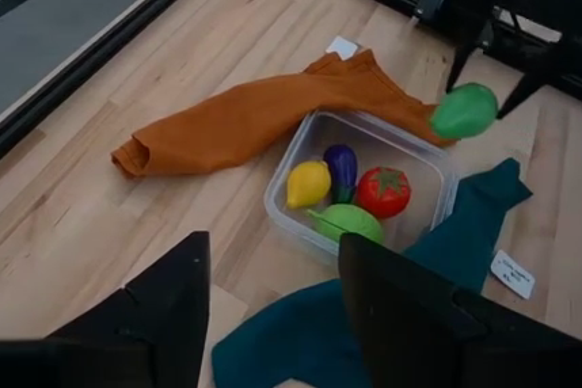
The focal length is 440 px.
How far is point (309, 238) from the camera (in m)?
0.392
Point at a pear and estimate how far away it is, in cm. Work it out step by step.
Position in the image: (463, 110)
Opposite edges: (440, 137), (488, 89)
Size in pixels = √((488 - 440)² + (137 - 89)²) = 68 px
Actual size ≈ 5.9 cm
Distance = focal length · actual size / size in pixels = 440 · 5.9 / 68 = 38.2 cm
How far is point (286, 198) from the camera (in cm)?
46.7
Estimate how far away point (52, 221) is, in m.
0.430
